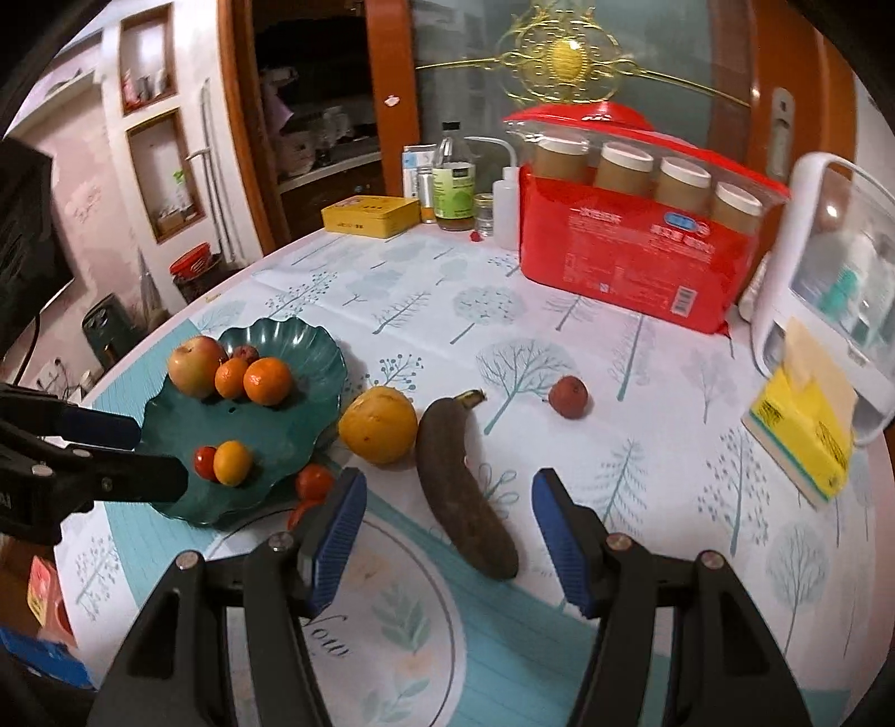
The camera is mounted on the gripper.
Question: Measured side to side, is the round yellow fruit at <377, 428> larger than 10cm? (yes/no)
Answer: no

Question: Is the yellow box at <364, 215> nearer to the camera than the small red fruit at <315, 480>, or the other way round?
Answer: small red fruit

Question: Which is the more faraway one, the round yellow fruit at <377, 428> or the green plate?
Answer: green plate

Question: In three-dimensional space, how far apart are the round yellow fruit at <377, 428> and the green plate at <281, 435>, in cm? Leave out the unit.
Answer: 10.7

